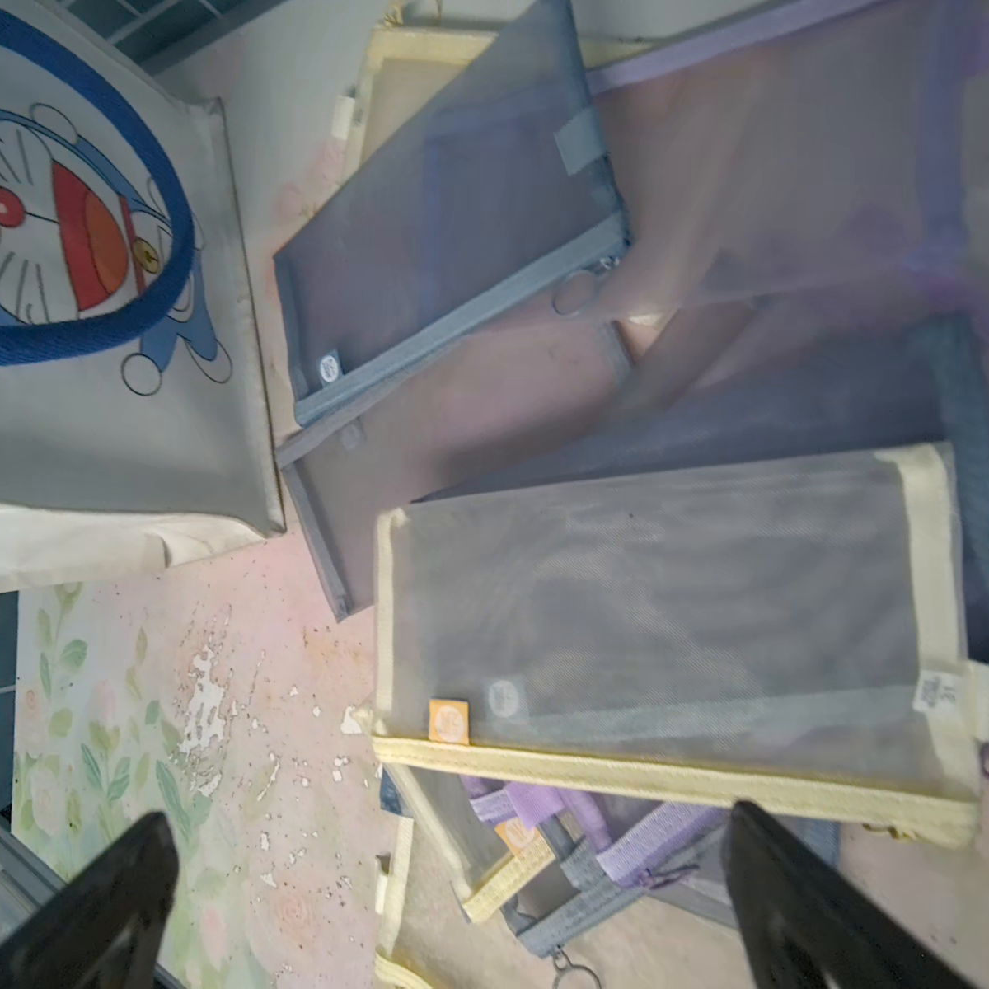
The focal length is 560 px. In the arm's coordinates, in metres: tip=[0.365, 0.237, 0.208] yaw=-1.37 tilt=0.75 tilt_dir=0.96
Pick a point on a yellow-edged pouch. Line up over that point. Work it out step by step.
Yellow-edged pouch: pixel (663, 615)
Spot straight below the gripper: (637, 669)
Offset right in the image ≈ 0.009 m
Offset up in the image ≈ 0.020 m
Image right, in the arm's axes = (cos(yaw), sin(yaw)) = (cos(-1.37), sin(-1.37)) = (0.199, -0.980)
Image up, in the arm's axes = (-sin(yaw), cos(yaw)) = (0.980, 0.199)
Move = offset right × image right + offset up × image up = 0.009 × (0.199, -0.980) + 0.020 × (0.980, 0.199) = (0.021, -0.005) m
New position = tip + move = (0.365, 0.237) + (0.021, -0.005) = (0.386, 0.232) m
Distance to move = √(0.021² + (-0.005)²) = 0.022 m
Lined up to begin with (within 0.02 m)? 0.022 ≥ 0.02, so no
